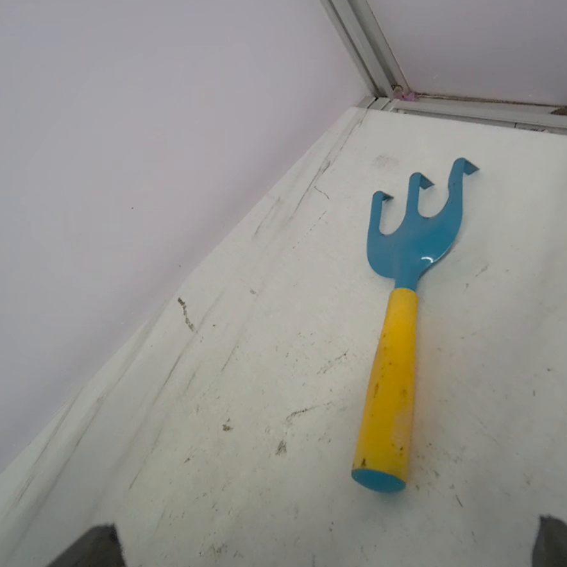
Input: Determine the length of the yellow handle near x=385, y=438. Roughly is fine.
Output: 101 mm.
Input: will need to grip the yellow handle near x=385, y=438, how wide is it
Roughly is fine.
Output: 22 mm.
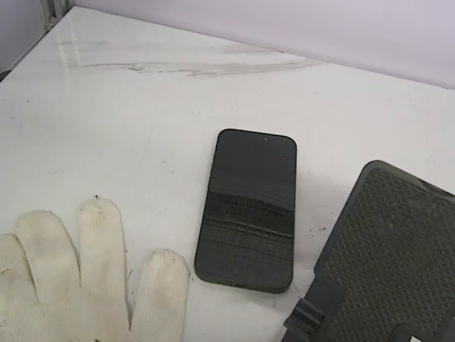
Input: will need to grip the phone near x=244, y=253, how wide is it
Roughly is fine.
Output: 73 mm.
